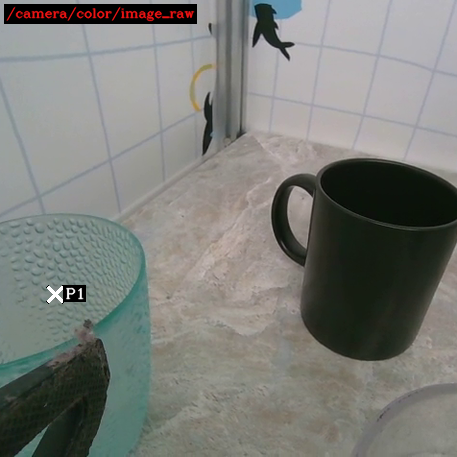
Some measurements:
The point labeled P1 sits 13.1 cm from the gripper's fingertips.
